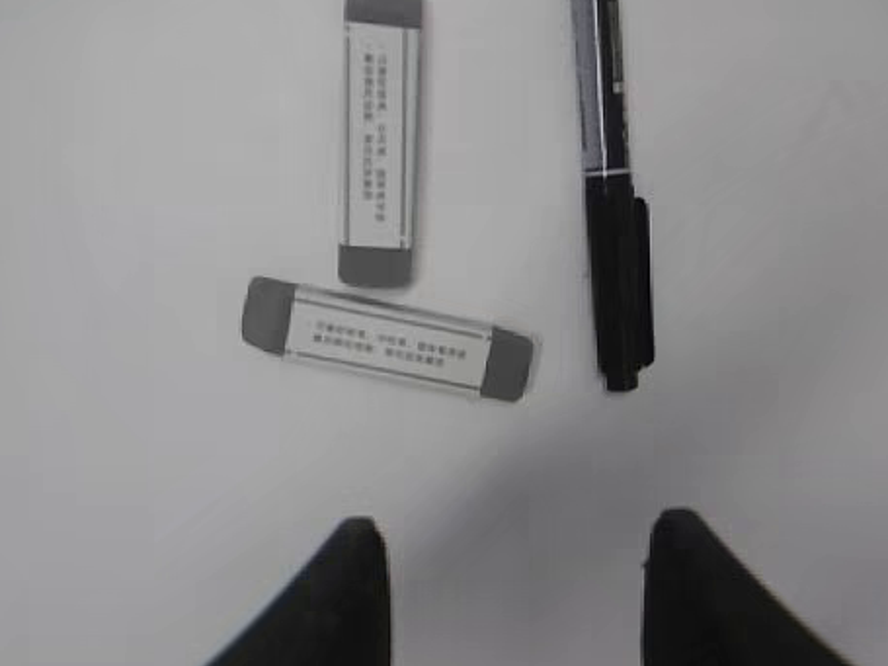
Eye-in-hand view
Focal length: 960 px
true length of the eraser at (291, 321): 64 millimetres
